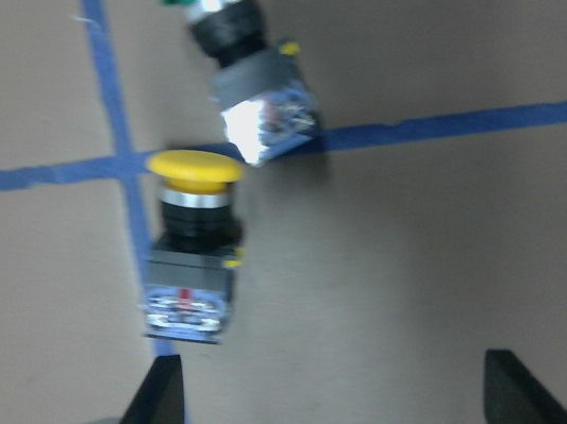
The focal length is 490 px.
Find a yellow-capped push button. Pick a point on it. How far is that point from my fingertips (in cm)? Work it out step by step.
Where the fingertips would meet: at (329, 363), depth ≈ 16.0 cm
Yellow-capped push button: at (189, 171), depth ≈ 21.0 cm
Forward = object depth − fingertip depth = 21.0 − 16.0 = 5.0 cm
Right of the fingertips ≈ -5.6 cm
Down from the fingertips ≈ -6.4 cm
Straight-line distance = √(forward² + right² + down²) = √(5.0² + (-5.6)² + (-6.4)²) = 9.9 cm
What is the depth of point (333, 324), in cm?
23.1
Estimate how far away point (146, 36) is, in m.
0.209
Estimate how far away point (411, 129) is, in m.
0.215
